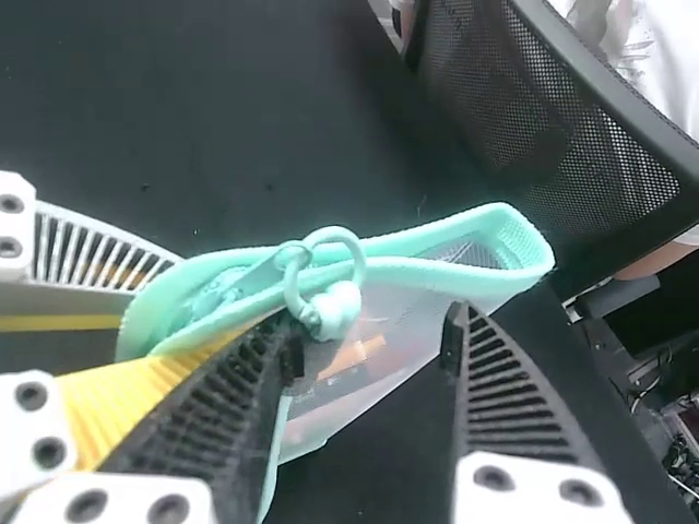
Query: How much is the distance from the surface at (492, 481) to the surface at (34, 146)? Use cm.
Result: 36.5 cm
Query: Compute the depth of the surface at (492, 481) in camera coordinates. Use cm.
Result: 7.7 cm
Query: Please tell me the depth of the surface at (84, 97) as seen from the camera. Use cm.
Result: 37.6 cm
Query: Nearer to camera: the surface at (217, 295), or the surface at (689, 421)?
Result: the surface at (217, 295)
